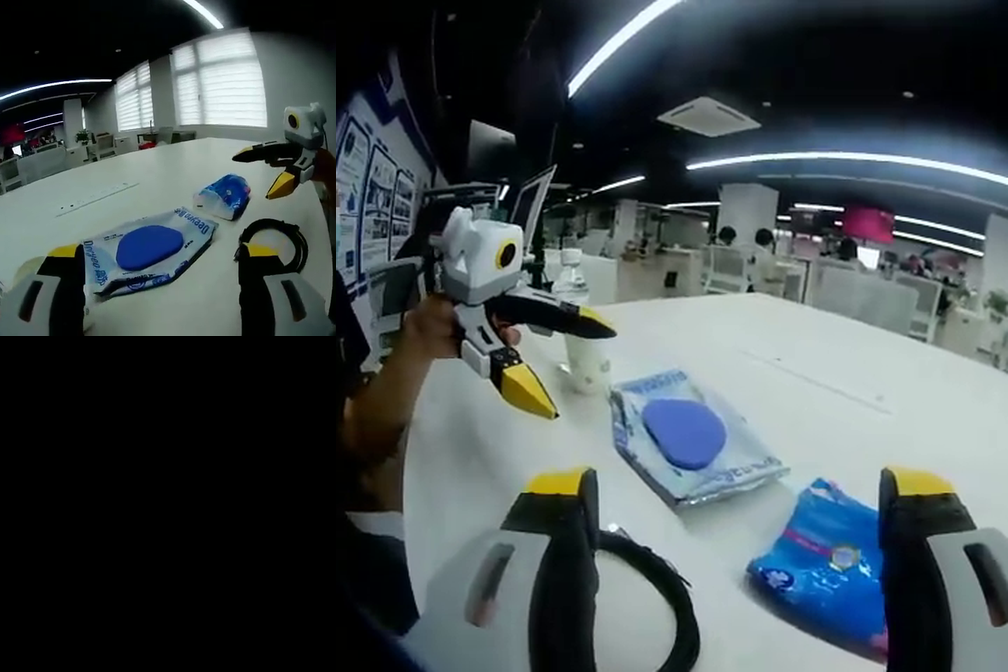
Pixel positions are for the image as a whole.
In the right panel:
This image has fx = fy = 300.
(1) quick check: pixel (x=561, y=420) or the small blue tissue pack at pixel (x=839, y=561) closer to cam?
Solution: The small blue tissue pack at pixel (x=839, y=561)
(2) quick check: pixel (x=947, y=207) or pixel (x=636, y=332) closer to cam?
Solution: Pixel (x=636, y=332)
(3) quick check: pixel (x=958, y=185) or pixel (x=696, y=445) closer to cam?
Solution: Pixel (x=696, y=445)
